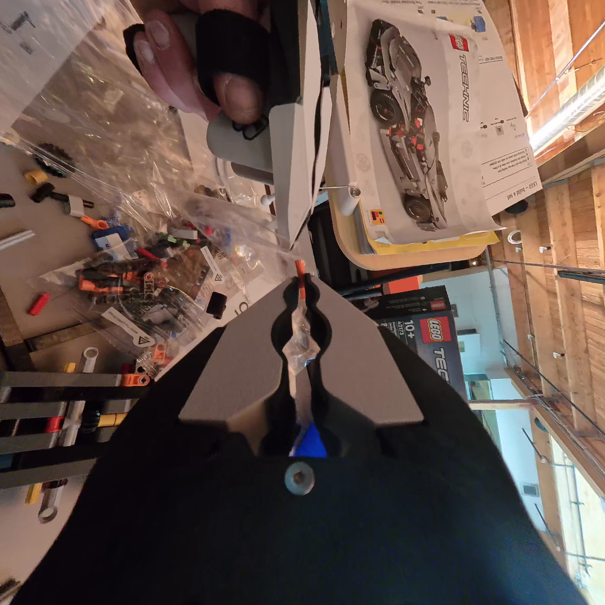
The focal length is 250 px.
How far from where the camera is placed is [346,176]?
0.251m

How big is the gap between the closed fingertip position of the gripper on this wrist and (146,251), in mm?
142

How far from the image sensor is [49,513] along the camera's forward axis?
138 millimetres

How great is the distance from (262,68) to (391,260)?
22.2cm

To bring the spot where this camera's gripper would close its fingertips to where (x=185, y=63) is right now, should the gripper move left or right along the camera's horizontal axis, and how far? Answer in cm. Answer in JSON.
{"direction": "left", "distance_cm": 6.4}

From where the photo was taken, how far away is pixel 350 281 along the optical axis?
4.327ft

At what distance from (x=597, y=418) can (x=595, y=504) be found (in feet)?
4.721

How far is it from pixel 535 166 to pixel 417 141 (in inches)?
10.76

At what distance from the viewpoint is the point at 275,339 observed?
9.4cm

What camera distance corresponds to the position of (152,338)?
0.191m

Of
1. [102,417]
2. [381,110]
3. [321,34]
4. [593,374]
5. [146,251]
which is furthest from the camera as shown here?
[593,374]

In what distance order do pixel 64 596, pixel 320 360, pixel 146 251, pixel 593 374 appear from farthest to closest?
pixel 593 374 → pixel 146 251 → pixel 320 360 → pixel 64 596

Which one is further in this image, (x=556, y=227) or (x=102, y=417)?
(x=556, y=227)

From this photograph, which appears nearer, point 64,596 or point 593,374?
point 64,596

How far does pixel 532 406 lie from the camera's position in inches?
193.56

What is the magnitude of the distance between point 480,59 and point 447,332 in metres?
0.396

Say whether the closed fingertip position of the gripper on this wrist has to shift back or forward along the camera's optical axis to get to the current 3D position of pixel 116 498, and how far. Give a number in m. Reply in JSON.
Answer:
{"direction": "back", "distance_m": 0.103}

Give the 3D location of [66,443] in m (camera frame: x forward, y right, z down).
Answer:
(0.144, -0.134, 0.080)

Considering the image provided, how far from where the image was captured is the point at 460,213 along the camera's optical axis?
0.308 m

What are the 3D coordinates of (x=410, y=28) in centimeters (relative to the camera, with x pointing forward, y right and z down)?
(28.6, 12.2, -30.9)

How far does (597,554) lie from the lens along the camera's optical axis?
13.717 feet

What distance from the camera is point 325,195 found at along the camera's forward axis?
11.93 inches

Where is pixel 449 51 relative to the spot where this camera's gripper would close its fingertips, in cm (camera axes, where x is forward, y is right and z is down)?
(14.6, 17.2, -28.0)

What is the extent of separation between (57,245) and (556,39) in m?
6.040

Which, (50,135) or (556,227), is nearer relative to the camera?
(50,135)

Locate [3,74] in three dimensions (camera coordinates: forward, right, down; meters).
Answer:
(0.160, -0.188, -0.144)

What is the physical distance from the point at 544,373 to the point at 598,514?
2206 millimetres
